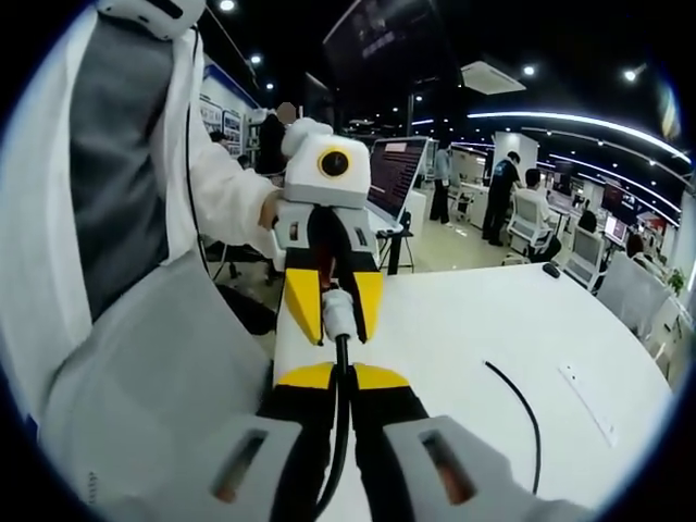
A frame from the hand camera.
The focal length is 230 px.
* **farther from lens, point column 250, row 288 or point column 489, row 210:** point column 489, row 210
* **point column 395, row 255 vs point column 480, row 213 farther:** point column 480, row 213
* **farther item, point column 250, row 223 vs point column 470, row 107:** point column 470, row 107
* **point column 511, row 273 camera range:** 0.70 m
